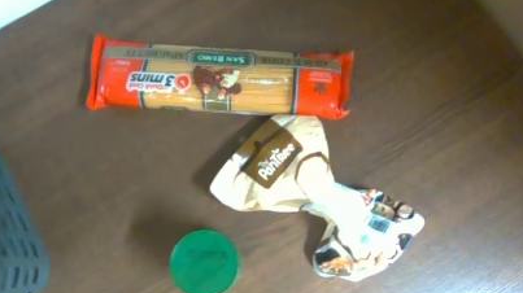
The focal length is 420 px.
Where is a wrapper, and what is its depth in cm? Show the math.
Position in the image: (274, 178)
Edge pixels: (248, 140), (384, 267)
Apparent size = √((384 − 248)² + (267 − 140)²) = 186 px
True size ≈ 20.8 cm
Depth = focal length × true size ÷ apparent size = 420 × 20.8 ÷ 186 = 47.0 cm
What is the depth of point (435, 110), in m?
0.523
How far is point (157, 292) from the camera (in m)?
0.481
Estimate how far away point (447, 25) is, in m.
0.548
